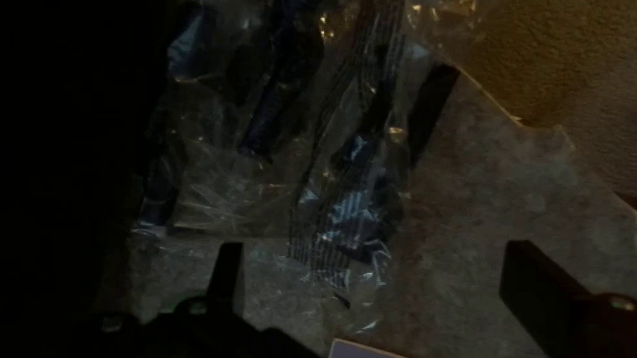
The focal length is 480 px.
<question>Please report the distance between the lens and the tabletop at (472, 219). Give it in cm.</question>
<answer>27.7 cm</answer>
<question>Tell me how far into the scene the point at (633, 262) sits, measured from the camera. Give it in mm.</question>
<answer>266 mm</answer>
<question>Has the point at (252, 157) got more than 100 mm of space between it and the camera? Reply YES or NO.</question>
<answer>YES</answer>
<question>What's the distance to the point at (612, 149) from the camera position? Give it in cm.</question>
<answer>87.7 cm</answer>
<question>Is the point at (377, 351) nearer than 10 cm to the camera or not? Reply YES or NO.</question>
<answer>NO</answer>
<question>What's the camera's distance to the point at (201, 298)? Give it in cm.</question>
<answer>11.5 cm</answer>
